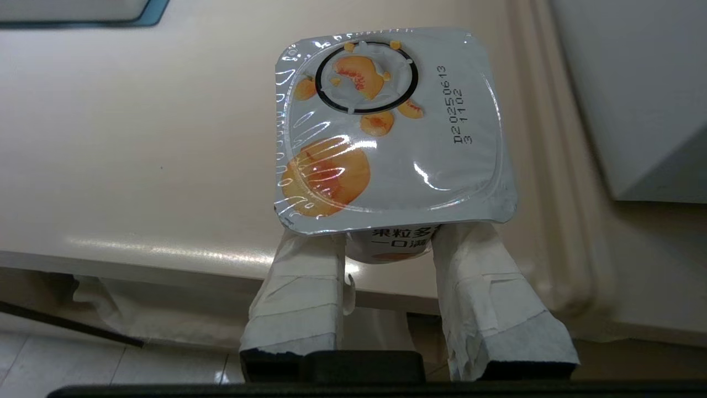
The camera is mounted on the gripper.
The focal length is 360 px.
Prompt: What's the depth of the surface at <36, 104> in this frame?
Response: 39.4 centimetres

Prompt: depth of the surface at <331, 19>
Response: 45.4 centimetres

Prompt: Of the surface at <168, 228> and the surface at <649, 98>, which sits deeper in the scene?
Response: The surface at <168, 228>

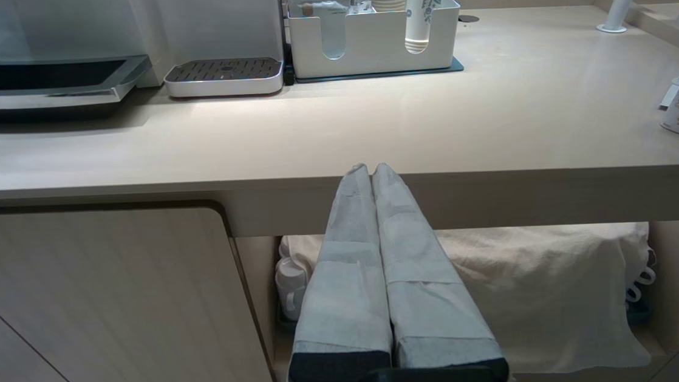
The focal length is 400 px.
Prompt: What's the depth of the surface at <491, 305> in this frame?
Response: 79.6 centimetres

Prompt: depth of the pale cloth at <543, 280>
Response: 77.7 centimetres

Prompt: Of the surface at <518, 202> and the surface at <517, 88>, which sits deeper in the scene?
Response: The surface at <517, 88>

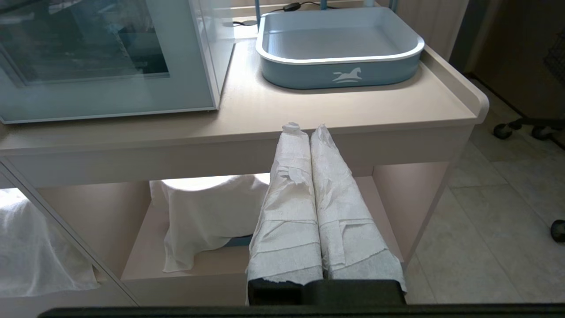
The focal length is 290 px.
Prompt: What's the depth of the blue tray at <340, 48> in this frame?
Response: 72.2 centimetres

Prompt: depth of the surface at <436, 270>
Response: 121.0 centimetres

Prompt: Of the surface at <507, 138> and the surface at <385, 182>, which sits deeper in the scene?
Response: The surface at <507, 138>

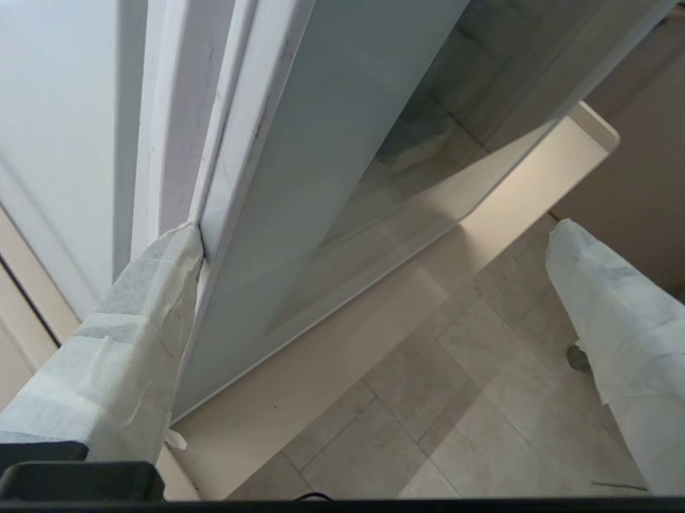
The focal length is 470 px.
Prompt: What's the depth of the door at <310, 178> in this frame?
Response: 15.1 centimetres

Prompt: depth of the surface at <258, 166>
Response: 12.5 centimetres

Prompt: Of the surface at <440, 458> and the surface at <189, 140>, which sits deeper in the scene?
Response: The surface at <440, 458>

